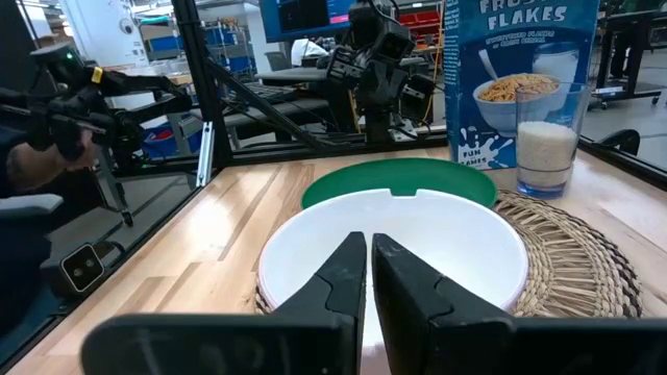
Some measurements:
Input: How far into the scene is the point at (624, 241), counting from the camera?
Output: 14.4 in.
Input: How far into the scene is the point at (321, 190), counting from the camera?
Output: 20.5 in.
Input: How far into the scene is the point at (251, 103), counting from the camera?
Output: 30.5 in.
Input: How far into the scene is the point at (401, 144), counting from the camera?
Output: 30.0 in.
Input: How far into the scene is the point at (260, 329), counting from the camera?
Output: 1.3 in.
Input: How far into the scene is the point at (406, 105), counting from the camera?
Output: 24.2 in.
